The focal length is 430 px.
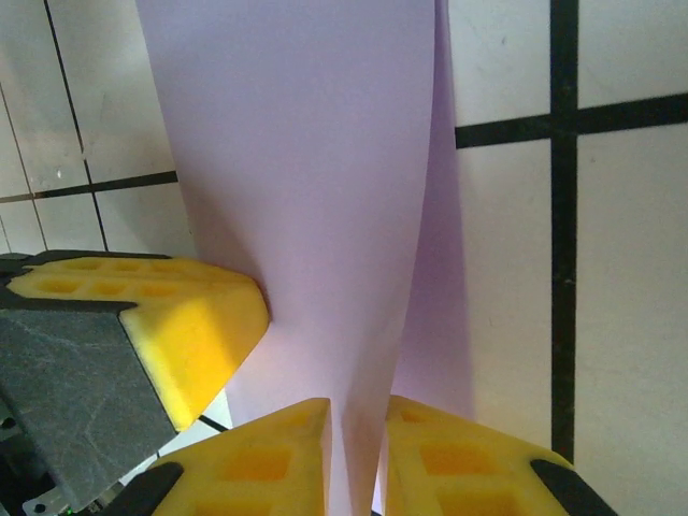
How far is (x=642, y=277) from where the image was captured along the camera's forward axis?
6.4 centimetres

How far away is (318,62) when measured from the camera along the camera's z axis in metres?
0.094

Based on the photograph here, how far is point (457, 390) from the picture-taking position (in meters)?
0.092

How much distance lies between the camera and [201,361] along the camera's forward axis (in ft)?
0.353

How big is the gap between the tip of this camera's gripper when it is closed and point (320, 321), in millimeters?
29

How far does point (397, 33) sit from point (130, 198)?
13.4cm

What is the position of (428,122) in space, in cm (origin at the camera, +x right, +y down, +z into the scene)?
(1.6, -2.7, 8.1)

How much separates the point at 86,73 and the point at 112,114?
0.024 m

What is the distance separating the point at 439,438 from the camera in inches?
2.78

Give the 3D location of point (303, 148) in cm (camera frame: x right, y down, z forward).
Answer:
(-1.0, -2.8, 10.3)

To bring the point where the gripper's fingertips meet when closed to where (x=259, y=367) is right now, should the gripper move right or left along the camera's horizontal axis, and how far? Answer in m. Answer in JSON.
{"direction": "left", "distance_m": 0.030}

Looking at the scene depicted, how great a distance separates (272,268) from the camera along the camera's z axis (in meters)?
0.123

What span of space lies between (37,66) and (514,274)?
238mm

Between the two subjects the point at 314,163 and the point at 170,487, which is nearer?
the point at 170,487

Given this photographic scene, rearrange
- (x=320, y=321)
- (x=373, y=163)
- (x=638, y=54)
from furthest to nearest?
1. (x=320, y=321)
2. (x=373, y=163)
3. (x=638, y=54)

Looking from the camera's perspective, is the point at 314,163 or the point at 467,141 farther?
the point at 314,163

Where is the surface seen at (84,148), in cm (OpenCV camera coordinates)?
(-11.7, -5.1, 18.9)

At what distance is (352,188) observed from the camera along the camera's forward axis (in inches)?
3.80

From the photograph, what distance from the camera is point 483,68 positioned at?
0.072 m

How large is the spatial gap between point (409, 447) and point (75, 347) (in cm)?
7.6

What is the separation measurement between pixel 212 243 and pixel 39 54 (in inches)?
5.71

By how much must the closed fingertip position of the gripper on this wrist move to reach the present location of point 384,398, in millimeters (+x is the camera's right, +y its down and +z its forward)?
(8, -2, 10)

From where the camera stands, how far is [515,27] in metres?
0.067

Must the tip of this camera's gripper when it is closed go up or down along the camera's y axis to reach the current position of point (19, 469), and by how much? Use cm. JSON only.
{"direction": "down", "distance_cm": 2.0}

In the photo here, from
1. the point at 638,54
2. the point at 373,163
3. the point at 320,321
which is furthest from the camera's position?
the point at 320,321
